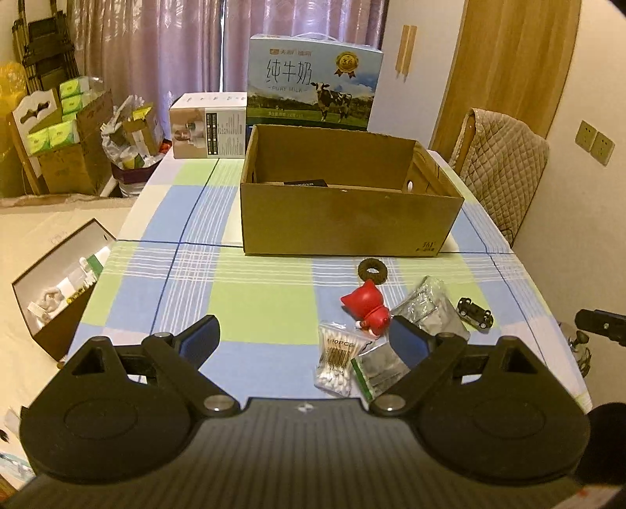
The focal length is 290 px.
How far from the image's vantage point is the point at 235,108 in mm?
575

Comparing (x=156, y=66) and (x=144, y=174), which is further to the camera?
(x=156, y=66)

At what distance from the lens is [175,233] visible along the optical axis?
46.6cm

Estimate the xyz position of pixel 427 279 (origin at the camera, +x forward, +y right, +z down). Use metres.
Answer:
(0.322, 0.145, 0.037)

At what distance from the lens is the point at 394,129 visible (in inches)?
45.15

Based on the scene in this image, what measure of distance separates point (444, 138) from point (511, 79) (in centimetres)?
33.4

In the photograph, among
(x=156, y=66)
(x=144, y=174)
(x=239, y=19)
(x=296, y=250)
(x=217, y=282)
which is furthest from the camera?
(x=156, y=66)

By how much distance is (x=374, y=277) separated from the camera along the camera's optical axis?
0.43m

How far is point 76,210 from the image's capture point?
0.88 metres

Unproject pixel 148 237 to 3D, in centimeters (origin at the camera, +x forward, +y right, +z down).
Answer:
(45.4, -27.0, -2.0)

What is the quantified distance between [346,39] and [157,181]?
126.8 centimetres

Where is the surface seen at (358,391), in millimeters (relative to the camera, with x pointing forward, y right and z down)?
(301, 61, 163)

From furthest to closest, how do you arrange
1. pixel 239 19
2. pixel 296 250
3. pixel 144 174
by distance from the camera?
1. pixel 239 19
2. pixel 144 174
3. pixel 296 250

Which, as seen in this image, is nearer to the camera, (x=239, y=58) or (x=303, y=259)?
(x=303, y=259)

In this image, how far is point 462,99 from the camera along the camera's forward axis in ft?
2.35

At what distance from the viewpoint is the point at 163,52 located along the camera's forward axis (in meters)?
1.22

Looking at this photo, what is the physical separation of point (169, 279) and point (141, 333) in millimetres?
97

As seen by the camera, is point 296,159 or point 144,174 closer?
point 296,159

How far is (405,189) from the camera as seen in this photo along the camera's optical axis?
23.98 inches

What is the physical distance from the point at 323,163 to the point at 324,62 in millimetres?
216

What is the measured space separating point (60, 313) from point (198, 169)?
0.47 meters

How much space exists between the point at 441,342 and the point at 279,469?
7.1cm

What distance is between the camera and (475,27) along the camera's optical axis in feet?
1.79
